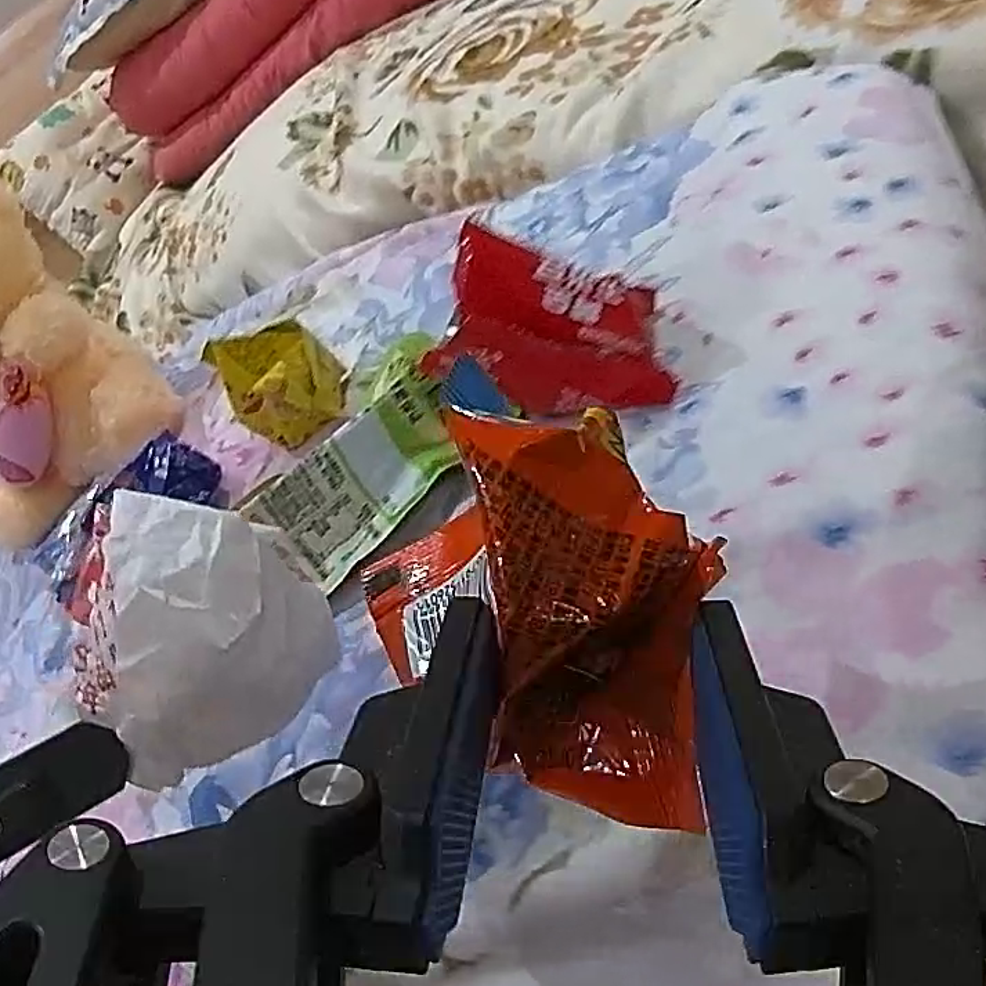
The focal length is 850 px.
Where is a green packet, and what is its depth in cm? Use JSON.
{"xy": [368, 475], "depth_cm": 29.5}
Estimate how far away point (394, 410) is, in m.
0.298
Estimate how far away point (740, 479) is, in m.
0.227
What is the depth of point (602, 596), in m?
0.113
